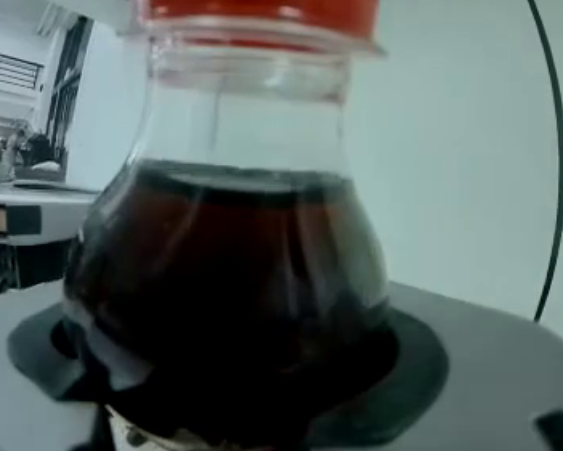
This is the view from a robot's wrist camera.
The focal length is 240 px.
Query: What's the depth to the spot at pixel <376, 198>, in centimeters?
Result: Somewhere near 103.7 centimeters.
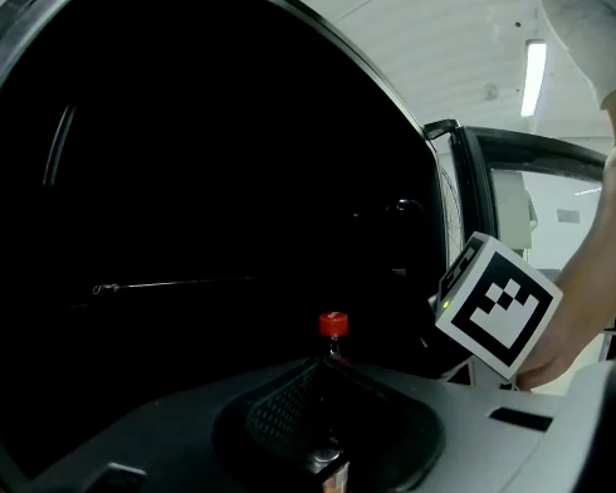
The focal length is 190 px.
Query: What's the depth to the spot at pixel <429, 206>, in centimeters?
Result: Somewhere near 22.4 centimeters.
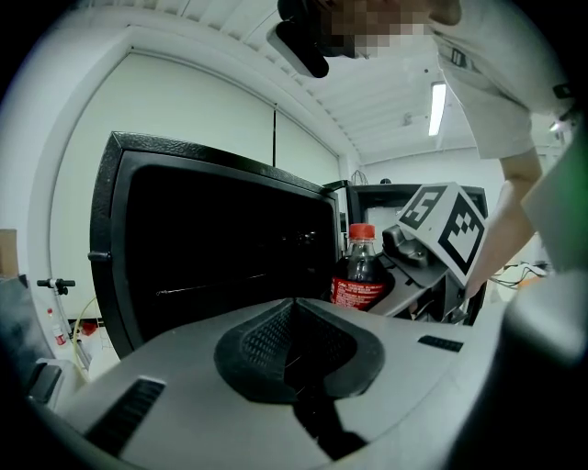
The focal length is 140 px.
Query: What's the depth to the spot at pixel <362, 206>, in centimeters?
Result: Somewhere near 25.5 centimeters.
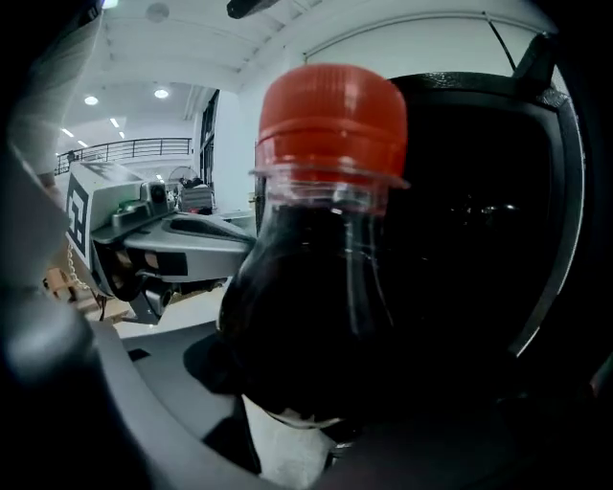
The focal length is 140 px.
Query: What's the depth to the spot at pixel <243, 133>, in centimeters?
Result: Somewhere near 151.3 centimeters.
